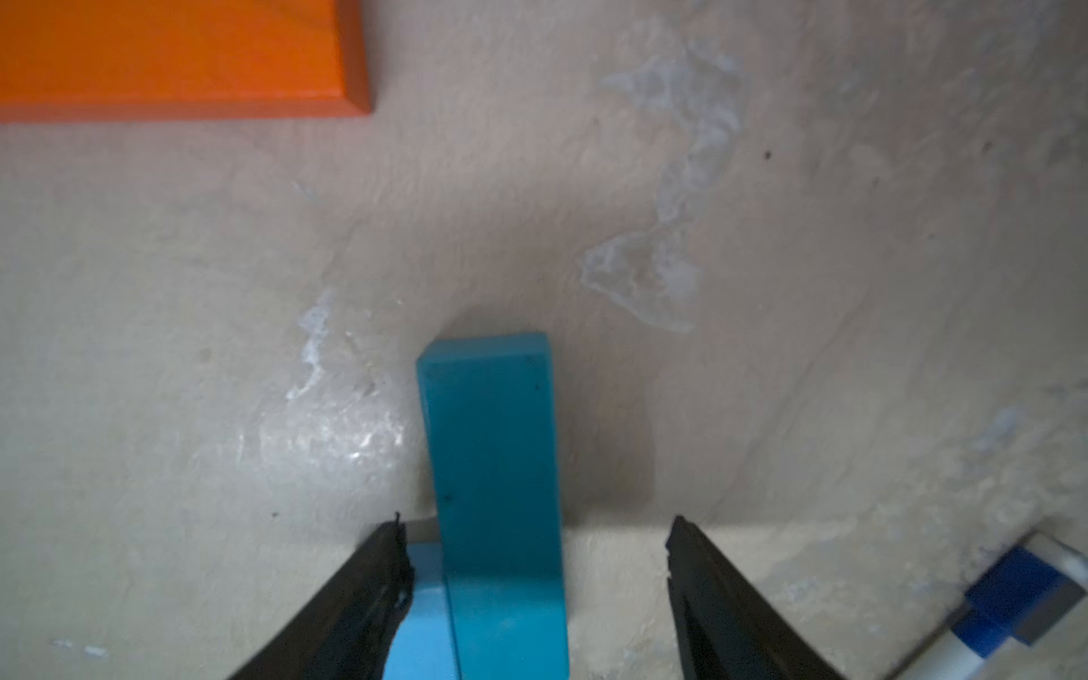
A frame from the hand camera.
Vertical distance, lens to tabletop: 0.094 m.
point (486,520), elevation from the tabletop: 0.017 m.
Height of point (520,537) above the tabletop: 0.017 m.
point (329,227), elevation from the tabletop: 0.000 m.
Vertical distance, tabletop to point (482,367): 0.016 m.
